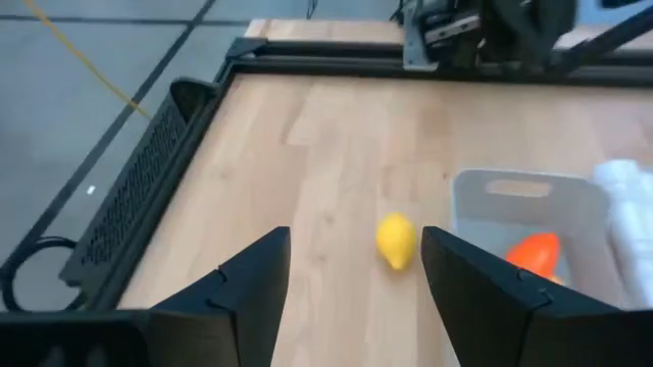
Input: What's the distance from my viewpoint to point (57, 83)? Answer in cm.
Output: 209.3 centimeters
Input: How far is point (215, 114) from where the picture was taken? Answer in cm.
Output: 50.3 centimeters
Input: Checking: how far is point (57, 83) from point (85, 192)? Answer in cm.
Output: 105.8 centimeters
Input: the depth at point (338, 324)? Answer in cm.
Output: 31.5 centimeters
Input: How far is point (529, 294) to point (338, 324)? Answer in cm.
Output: 27.7 centimeters
